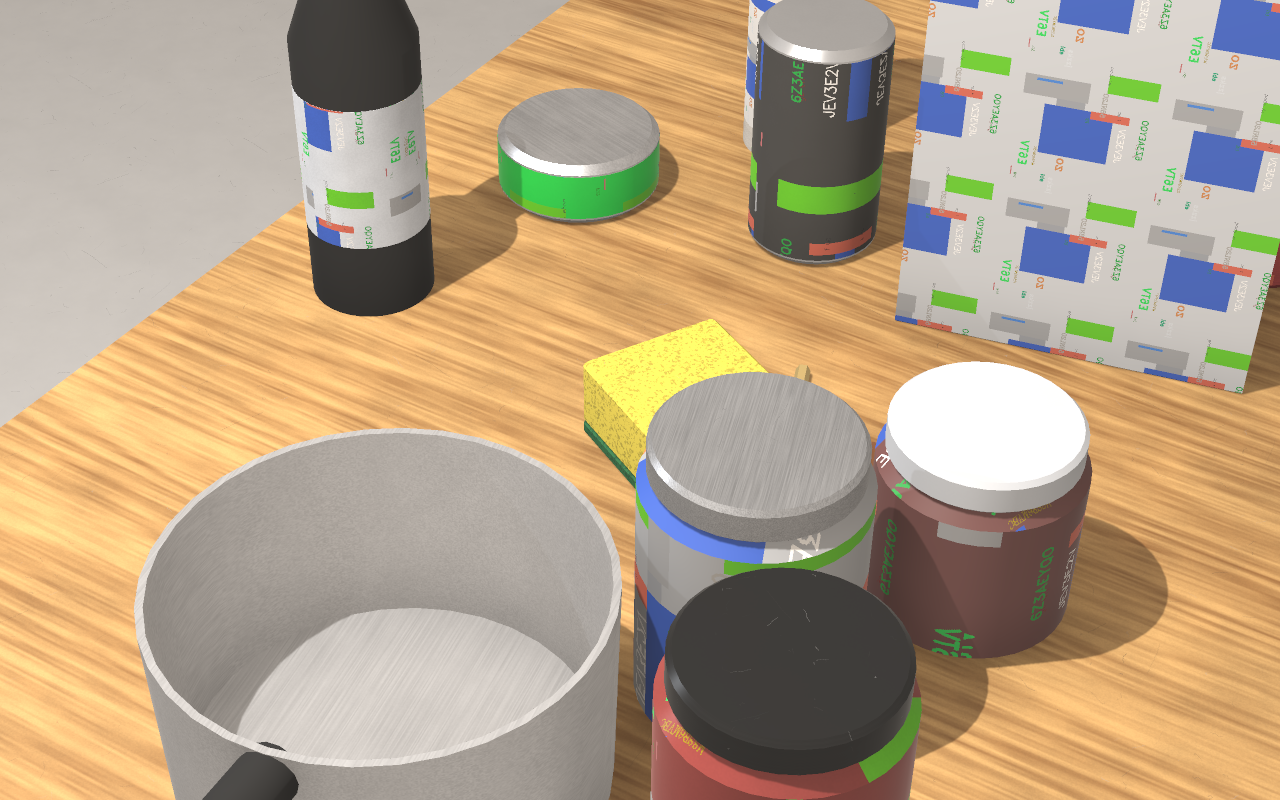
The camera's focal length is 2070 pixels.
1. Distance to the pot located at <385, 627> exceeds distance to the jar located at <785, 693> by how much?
Close to 0.222 m.
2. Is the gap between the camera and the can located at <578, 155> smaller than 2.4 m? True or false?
true
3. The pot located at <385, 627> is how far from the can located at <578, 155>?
I get 0.318 m.
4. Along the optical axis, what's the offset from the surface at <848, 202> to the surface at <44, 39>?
Around 1.626 m deeper.
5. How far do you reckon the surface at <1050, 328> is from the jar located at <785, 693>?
Roughly 0.415 m.
